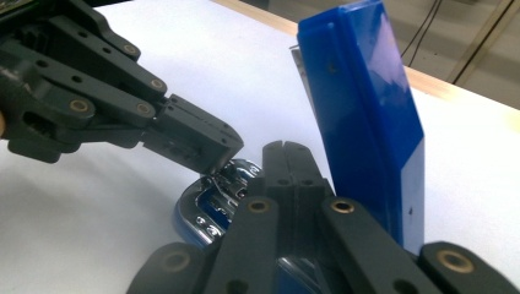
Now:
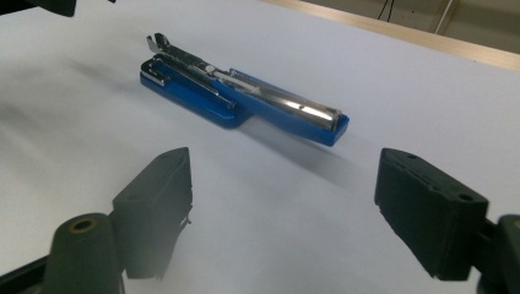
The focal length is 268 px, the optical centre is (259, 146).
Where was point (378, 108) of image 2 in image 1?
out of view
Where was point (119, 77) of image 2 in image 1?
[130, 206]
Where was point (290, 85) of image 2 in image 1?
hidden
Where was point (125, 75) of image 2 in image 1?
[142, 200]
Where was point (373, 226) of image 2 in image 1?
out of view
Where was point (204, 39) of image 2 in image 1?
[269, 121]
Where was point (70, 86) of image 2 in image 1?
[30, 224]
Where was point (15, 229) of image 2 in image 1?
out of view
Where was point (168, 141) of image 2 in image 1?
out of view
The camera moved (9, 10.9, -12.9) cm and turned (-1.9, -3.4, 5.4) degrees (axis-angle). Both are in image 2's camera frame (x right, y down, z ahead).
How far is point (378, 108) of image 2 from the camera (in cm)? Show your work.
Match in image 1: out of view, so can't triangulate
Depth: about 24.3 cm
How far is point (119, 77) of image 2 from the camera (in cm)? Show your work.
Match in image 1: (130, 206)
Lens distortion: small
With the camera's turn undone = (130, 206) rotated by (1.9, 3.4, -5.4) degrees = (155, 206)
Shift in y = 206 - 77 = 129 px
Pixels from centre = 206 - 146 = 60 px
Depth = (focal length * move down - pixels from centre * move ahead) / shift = (268 * 10.9 - 60 * (-12.9)) / 129 = (2921.2 - (-774)) / 129 = 3695.2 / 129 = 28.6 cm
